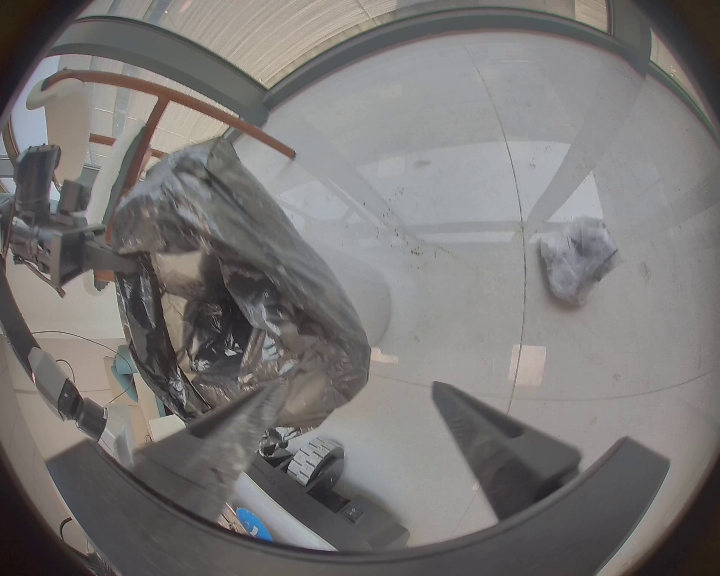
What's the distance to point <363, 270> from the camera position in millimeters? Approximately 356 millimetres.
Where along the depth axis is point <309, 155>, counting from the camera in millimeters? Approximately 435 millimetres.
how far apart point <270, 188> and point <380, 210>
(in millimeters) Approximately 394 millimetres.
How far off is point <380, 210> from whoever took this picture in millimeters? Approximately 336 millimetres.
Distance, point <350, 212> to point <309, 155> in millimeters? Approximately 233 millimetres.
